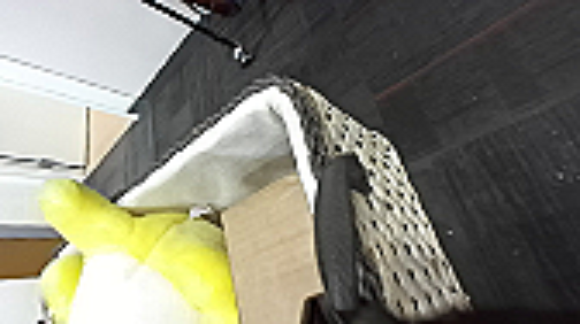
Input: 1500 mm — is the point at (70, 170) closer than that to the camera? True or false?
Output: False.
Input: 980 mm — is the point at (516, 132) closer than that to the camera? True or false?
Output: True.
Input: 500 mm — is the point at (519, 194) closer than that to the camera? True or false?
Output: False.
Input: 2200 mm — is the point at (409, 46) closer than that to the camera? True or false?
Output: True.
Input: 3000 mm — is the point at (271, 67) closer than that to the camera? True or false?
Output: True.
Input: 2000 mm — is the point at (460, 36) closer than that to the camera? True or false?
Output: True.
